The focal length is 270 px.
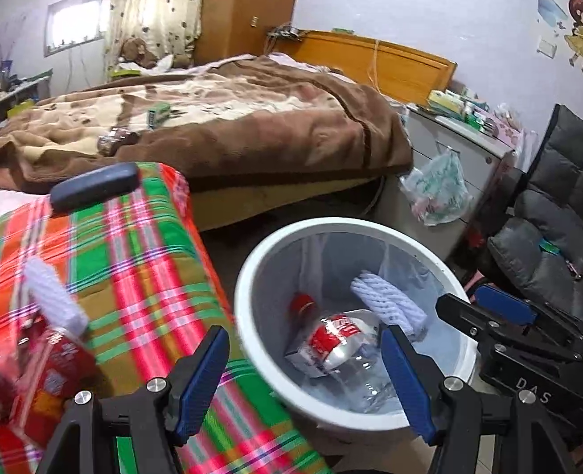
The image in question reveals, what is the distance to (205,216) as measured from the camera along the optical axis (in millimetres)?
681

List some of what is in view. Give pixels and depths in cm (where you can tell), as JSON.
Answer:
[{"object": "brown blanket", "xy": [230, 122], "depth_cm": 67.4}, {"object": "white trash bin", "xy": [247, 283], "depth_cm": 23.8}, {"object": "white foam net sleeve", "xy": [386, 301]}, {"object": "dark chair", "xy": [578, 212]}, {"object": "plaid-covered table", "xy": [141, 257], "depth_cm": 24.4}, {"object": "hanging plastic bag", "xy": [437, 190], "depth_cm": 84.8}]

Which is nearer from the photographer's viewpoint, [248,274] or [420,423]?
[420,423]

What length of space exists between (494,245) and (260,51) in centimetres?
208.3

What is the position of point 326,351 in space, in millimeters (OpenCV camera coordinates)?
(37, 122, 274)

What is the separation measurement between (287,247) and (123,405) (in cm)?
24.9

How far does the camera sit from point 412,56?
107.2 cm

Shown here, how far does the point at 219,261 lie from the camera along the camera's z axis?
2.808 feet

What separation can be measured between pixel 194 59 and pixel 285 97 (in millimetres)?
1793

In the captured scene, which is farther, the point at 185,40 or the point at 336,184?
the point at 185,40

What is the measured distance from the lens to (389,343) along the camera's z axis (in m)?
0.10

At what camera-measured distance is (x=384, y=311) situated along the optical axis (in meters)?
0.31

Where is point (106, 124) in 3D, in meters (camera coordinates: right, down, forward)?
(-0.631, -0.395, 0.721)

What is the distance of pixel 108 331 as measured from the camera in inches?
7.12

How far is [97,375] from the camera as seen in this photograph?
0.494ft

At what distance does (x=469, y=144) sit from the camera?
0.74 m

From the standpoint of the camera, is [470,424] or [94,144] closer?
[470,424]

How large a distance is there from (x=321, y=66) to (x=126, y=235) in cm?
164.0
